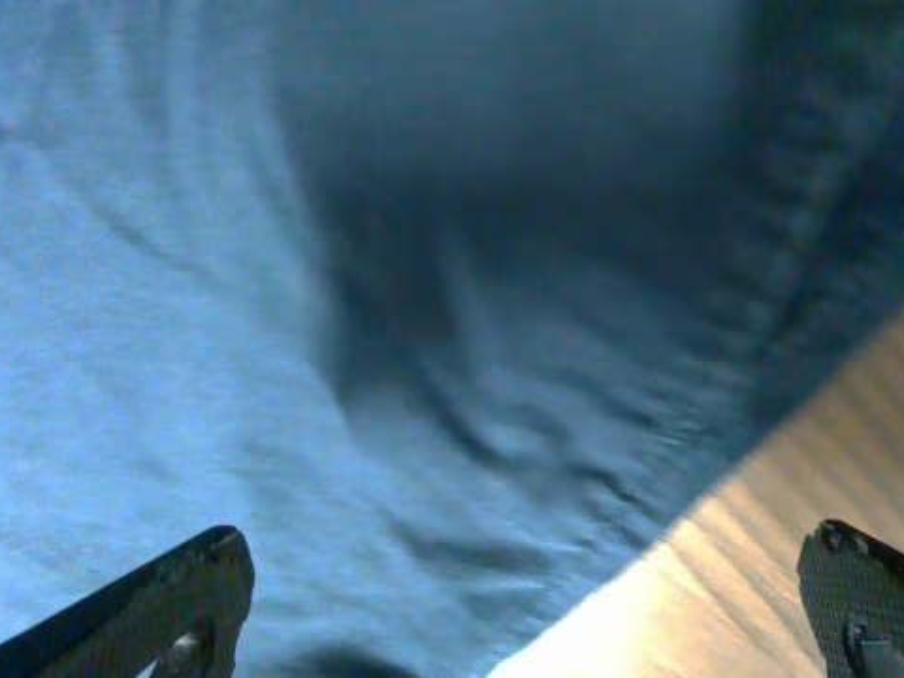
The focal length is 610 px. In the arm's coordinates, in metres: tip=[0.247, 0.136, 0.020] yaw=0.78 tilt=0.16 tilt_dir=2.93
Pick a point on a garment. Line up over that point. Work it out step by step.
Garment: pixel (402, 272)
Spot straight below the gripper: (536, 458)
Gap right in the picture ~ -0.026 m
Gap up in the picture ~ 0.038 m
Picture right, in the arm's axes = (cos(yaw), sin(yaw)) = (cos(0.78), sin(0.78)) = (0.711, 0.703)
Picture up, in the arm's axes = (-sin(yaw), cos(yaw)) = (-0.703, 0.711)
Move = gap right * picture right + gap up * picture up = -0.026 * (0.711, 0.703) + 0.038 * (-0.703, 0.711) = (-0.045, 0.009) m
New position = tip + move = (0.247, 0.136) + (-0.045, 0.009) = (0.202, 0.145) m
Length of the move = sqrt((-0.045)**2 + 0.009**2) = 0.046 m
Lined up before moving (within 0.02 m)? 0.046 >= 0.02, so no
